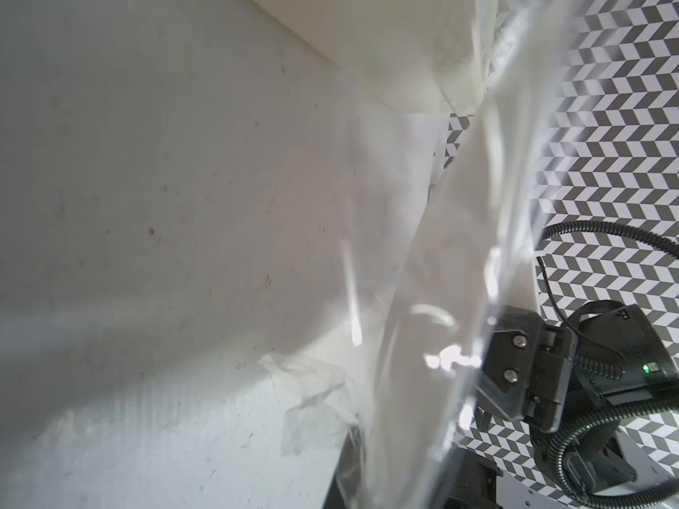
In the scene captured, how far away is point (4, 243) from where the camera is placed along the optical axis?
61 mm

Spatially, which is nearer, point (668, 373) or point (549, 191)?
point (668, 373)

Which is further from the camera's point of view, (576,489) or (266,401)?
(576,489)

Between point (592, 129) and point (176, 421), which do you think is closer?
point (176, 421)

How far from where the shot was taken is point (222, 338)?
0.400 ft

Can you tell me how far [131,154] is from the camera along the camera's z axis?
82mm

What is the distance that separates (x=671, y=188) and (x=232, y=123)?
2.408 feet

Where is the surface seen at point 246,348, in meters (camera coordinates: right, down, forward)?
(-0.045, 0.043, 0.136)

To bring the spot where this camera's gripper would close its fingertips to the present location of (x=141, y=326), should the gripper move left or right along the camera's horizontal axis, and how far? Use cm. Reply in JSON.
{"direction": "left", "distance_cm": 6.4}

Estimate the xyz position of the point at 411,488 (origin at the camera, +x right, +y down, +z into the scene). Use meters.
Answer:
(0.025, 0.077, 0.098)

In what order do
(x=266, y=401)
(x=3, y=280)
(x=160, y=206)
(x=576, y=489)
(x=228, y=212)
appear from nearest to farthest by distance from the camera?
(x=3, y=280) → (x=160, y=206) → (x=228, y=212) → (x=266, y=401) → (x=576, y=489)

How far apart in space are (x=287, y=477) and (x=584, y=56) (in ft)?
2.505

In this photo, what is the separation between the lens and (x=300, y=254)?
16.9cm

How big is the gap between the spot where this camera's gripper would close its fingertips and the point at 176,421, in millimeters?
63

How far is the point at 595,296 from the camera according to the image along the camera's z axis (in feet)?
1.897

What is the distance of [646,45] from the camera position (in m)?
0.490

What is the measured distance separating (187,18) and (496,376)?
0.216 metres

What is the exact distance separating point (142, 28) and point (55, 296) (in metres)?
0.071

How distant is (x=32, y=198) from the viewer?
0.211 feet

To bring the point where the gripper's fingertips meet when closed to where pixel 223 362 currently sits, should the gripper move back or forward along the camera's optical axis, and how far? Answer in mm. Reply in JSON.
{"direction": "forward", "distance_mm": 30}

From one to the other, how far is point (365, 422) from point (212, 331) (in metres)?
0.072

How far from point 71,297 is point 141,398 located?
0.130ft

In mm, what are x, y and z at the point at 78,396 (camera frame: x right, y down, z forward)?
(-71, 36, 77)

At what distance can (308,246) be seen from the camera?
6.95 inches

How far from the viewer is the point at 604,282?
1.861 ft

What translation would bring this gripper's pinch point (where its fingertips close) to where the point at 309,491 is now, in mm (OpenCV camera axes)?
(-24, 121, 124)

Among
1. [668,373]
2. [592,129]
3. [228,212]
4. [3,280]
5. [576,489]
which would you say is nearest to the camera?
[3,280]
